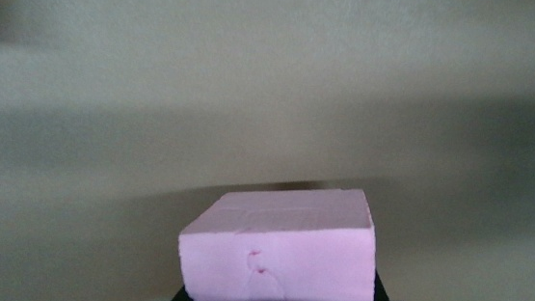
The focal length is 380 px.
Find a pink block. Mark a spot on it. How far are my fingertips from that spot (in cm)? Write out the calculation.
Where the fingertips would meet: pixel (288, 291), depth ≈ 16.4 cm
Pink block: pixel (280, 263), depth ≈ 11.0 cm
Ahead = object depth − fingertip depth = 11.0 − 16.4 = -5.4 cm
Right of the fingertips ≈ 0.1 cm
Down from the fingertips ≈ -2.9 cm
Distance = √(ahead² + right² + down²) = √((-5.4)² + 0.1² + (-2.9)²) = 6.1 cm
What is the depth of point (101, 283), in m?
0.21
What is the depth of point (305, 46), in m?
0.19
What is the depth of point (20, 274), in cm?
20.0
